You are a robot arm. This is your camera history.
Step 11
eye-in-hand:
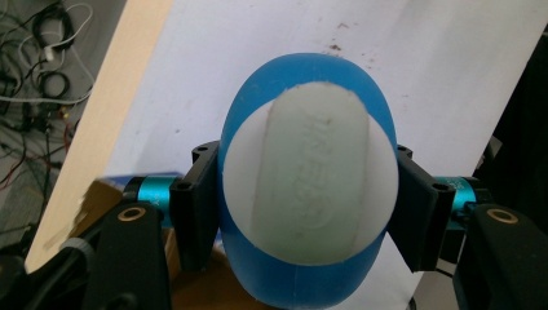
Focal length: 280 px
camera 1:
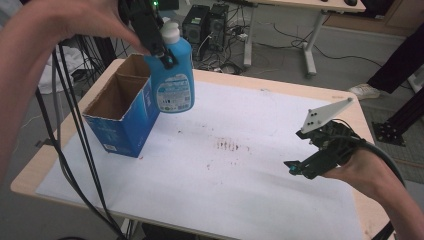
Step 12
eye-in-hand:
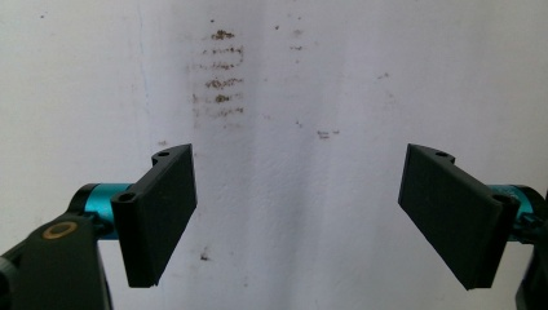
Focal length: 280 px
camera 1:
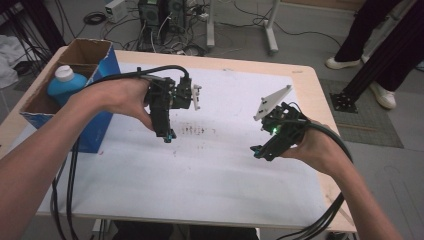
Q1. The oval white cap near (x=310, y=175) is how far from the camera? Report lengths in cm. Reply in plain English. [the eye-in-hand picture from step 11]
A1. The camera sees the oval white cap near (x=310, y=175) at a depth of 6.8 centimeters.

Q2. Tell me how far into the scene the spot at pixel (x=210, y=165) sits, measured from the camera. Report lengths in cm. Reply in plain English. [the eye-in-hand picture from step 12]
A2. The distance from the camera to the spot at pixel (x=210, y=165) is 22.1 centimeters.

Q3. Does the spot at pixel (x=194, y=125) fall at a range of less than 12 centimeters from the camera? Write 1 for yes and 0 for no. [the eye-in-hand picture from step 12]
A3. 0

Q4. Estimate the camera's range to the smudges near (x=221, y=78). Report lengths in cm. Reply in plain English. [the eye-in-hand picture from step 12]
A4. The smudges near (x=221, y=78) lie at roughly 20.7 centimeters from the camera.

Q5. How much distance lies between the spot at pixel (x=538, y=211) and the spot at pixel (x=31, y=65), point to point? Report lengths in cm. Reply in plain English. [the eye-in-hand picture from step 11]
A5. The spot at pixel (x=31, y=65) lies at a distance from the spot at pixel (x=538, y=211) of about 181.5 centimeters.

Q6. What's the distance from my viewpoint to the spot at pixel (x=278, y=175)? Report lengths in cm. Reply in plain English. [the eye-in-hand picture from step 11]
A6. The distance from the camera to the spot at pixel (x=278, y=175) is 6.9 centimeters.

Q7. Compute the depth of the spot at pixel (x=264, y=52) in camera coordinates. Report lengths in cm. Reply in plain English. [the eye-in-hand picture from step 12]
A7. Measured from the camera, the spot at pixel (x=264, y=52) is 20.1 centimeters away.

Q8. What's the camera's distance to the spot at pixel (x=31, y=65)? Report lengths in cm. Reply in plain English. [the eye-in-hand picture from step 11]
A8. By my estimate, the spot at pixel (x=31, y=65) is 127.9 centimeters from the camera.

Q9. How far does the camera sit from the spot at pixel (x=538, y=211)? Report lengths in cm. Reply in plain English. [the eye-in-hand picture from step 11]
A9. The photo places the spot at pixel (x=538, y=211) at a depth of 43.7 centimeters.

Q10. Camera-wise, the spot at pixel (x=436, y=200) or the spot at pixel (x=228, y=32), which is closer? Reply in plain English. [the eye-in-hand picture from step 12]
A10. Measured from the camera, the closer of the spot at pixel (x=436, y=200) and the spot at pixel (x=228, y=32) is the spot at pixel (x=436, y=200).

